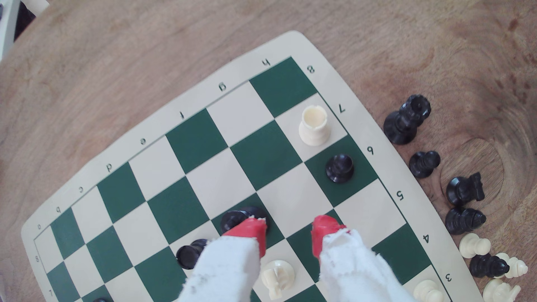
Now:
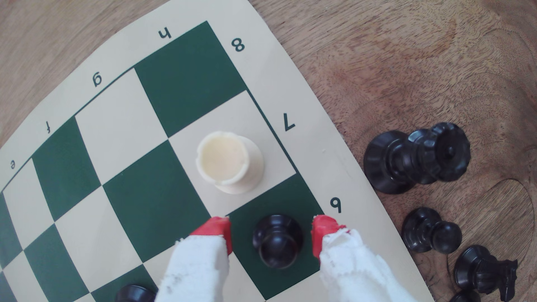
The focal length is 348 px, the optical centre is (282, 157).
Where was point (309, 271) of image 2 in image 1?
[359, 187]
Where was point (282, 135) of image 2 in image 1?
[339, 115]
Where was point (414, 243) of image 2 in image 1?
[418, 172]
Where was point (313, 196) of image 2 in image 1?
[357, 146]
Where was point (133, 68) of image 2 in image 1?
[249, 81]
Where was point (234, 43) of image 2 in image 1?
[308, 68]
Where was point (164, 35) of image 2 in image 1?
[265, 63]
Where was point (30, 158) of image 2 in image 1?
[163, 136]
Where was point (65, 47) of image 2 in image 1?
[190, 66]
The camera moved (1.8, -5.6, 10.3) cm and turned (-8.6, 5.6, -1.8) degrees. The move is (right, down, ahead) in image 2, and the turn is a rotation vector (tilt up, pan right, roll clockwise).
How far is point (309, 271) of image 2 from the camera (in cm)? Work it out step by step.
Same point in image 1: (359, 187)
Lens distortion: too large to triangulate
Estimated depth ≈ 12.7 cm
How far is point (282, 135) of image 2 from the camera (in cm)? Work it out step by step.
Same point in image 1: (339, 115)
Lens distortion: small
Without the rotation = (339, 115) rotated by (8.6, -5.6, 1.8) degrees = (308, 63)
Disparity in y = 63 - 135 = -72 px
Pixels from centre = 63 - 157 = -94 px
Depth = (focal length × move down - pixels from centre × move ahead) / disparity = (348 × (-5.6) - (-94) × 10.3) / (-72) = (-1948.8 - (-968.2)) / (-72) = -980.6 / (-72) = 13.6 cm
